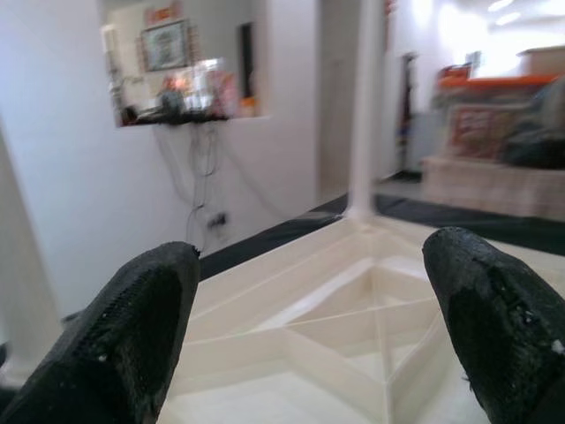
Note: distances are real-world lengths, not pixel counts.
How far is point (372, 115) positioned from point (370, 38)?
111 millimetres

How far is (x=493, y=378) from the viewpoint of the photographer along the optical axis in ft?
0.231

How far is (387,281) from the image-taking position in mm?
406

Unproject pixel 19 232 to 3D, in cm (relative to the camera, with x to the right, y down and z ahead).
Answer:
(-20.6, 1.9, 28.7)

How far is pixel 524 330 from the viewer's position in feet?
0.206

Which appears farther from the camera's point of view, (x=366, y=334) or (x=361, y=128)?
(x=361, y=128)

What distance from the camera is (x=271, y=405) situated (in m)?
0.281

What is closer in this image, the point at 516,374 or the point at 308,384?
the point at 516,374

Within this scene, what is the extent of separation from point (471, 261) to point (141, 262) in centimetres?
7.2

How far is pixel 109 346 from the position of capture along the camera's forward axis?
6.0cm

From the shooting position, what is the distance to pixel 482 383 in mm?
74

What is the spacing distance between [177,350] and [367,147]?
0.526m

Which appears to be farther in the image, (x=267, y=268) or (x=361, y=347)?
(x=267, y=268)

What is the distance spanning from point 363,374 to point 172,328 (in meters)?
0.218

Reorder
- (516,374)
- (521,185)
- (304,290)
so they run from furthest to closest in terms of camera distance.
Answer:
1. (521,185)
2. (304,290)
3. (516,374)

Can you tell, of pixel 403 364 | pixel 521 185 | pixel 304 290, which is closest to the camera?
pixel 403 364

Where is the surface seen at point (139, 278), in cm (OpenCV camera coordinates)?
(-2.9, 1.4, 7.4)

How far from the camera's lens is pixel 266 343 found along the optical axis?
1.015ft

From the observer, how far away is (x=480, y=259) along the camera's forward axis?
77 millimetres

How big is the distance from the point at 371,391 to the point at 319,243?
29.4cm

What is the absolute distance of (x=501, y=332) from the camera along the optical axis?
0.067 metres

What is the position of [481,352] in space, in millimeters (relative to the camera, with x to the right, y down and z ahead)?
(41, 29, 74)

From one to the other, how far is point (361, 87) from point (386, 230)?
0.220 metres
